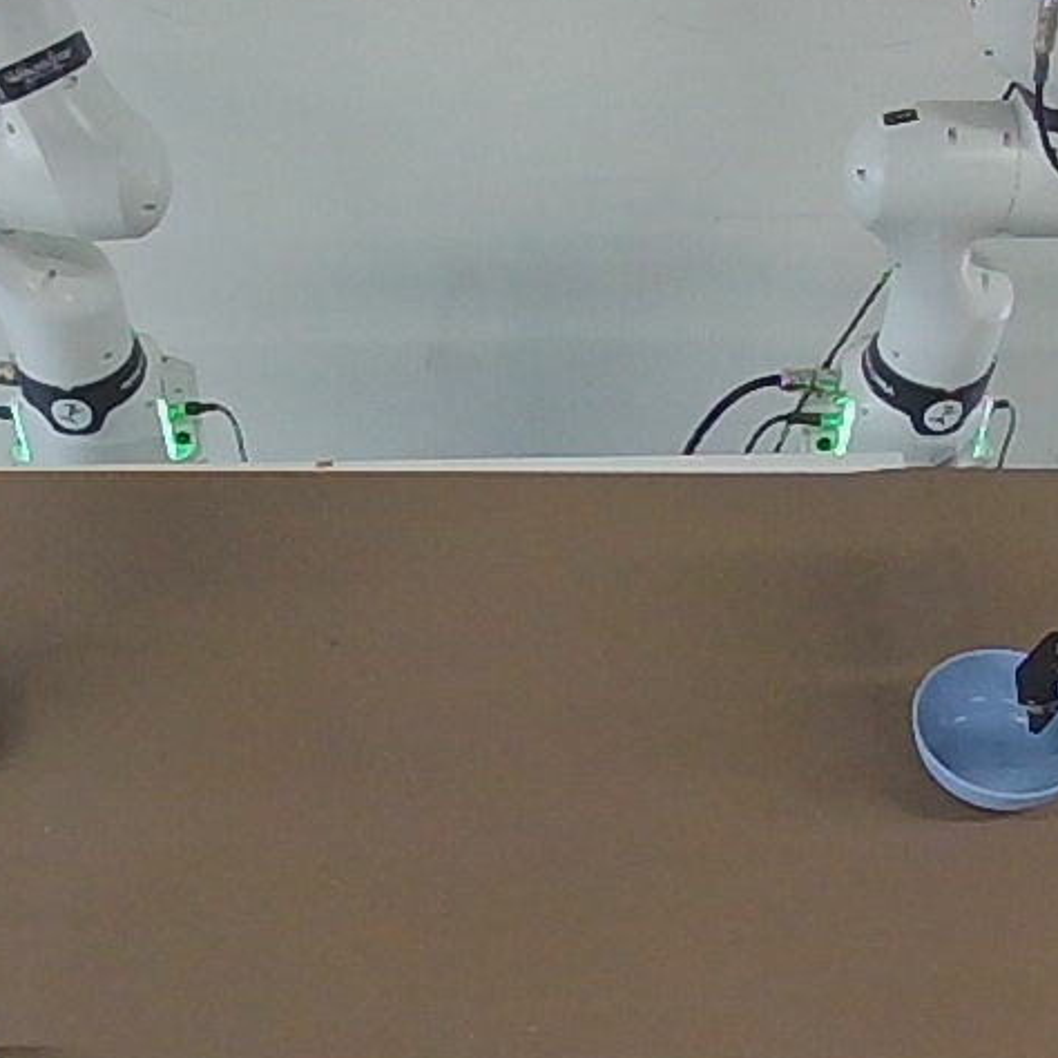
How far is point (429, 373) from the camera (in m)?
1.946
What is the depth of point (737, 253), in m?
1.811
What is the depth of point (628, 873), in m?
1.007
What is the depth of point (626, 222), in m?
1.765
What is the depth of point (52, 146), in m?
1.068
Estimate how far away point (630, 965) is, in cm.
96.5
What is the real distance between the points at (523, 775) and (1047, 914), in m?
0.396
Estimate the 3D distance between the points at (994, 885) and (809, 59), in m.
1.070
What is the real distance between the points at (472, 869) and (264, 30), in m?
1.067
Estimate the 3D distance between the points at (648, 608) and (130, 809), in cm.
45.4
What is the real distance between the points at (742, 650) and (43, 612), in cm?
58.2
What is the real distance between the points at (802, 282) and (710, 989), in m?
1.214
